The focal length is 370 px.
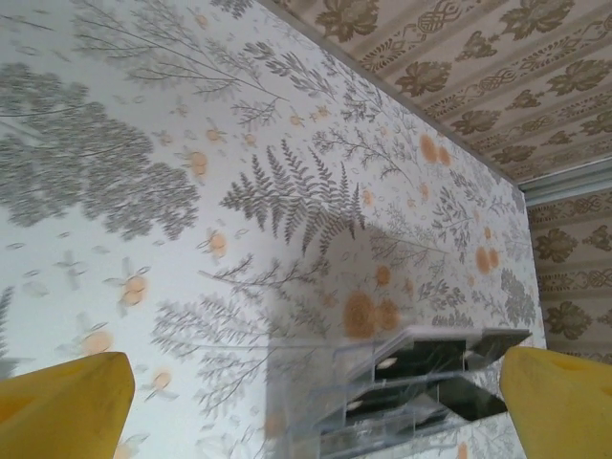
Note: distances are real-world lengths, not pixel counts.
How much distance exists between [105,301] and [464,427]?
400 mm

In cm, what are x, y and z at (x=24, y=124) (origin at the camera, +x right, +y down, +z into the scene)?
(-15.3, -5.7, 19.8)

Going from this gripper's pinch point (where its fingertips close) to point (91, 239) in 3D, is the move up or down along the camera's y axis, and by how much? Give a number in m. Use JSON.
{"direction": "up", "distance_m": 0.029}

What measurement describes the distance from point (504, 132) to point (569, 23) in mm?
210

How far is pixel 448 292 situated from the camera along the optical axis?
0.451 meters

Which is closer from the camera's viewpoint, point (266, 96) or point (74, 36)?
point (74, 36)

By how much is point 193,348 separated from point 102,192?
0.109m

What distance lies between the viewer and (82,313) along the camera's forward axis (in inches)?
7.78

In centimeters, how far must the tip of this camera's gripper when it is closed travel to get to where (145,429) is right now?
16.5

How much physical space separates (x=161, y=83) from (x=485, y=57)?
0.379 meters

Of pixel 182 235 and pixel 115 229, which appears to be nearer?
pixel 115 229

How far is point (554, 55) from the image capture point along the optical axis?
435 millimetres

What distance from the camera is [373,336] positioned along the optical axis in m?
0.347

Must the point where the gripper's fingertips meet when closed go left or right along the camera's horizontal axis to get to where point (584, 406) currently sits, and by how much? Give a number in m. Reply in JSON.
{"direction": "right", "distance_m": 0.048}

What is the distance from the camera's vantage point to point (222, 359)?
9.63 inches

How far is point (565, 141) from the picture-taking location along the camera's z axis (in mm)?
606

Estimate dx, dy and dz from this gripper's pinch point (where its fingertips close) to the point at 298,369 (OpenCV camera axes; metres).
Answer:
(-0.010, 0.072, 0.190)

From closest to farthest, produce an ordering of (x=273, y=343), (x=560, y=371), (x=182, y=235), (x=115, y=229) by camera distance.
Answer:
(x=560, y=371)
(x=115, y=229)
(x=182, y=235)
(x=273, y=343)

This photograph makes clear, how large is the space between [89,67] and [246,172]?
12.0 cm

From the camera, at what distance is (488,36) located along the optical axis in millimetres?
411

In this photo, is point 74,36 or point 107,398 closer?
point 107,398

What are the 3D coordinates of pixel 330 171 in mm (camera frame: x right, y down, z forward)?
(20, -55, 354)

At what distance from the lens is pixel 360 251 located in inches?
14.13

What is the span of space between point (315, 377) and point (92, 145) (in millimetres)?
225

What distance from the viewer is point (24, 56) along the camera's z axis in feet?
0.671

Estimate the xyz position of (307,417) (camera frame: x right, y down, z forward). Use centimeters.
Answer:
(-0.1, 14.1, 28.0)

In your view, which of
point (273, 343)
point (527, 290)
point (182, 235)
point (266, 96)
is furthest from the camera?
point (527, 290)
